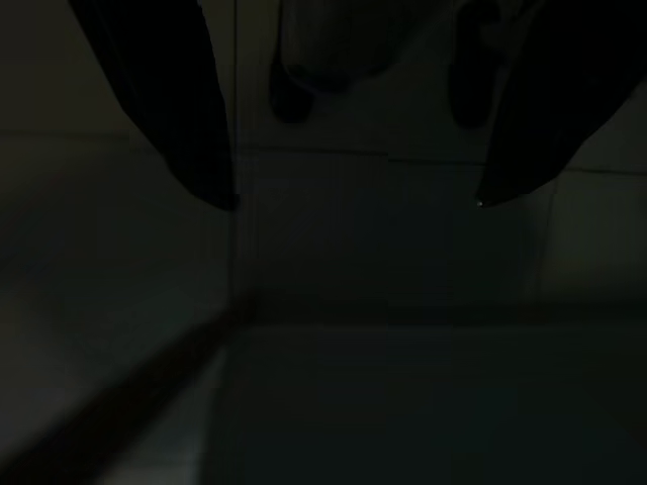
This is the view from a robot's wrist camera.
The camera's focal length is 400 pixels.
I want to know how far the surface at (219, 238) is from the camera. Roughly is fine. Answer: 631 millimeters.
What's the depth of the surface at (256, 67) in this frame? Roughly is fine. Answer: 578 millimeters.
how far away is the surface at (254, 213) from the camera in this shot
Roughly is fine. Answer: 631 millimeters.
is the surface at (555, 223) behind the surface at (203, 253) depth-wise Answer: Yes.
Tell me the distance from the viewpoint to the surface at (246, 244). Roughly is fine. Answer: 641 millimeters.
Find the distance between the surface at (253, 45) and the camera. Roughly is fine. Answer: 571 millimeters.
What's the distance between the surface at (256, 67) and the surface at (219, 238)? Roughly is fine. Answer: 262 millimeters.
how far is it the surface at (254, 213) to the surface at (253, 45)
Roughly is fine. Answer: 243 millimeters.
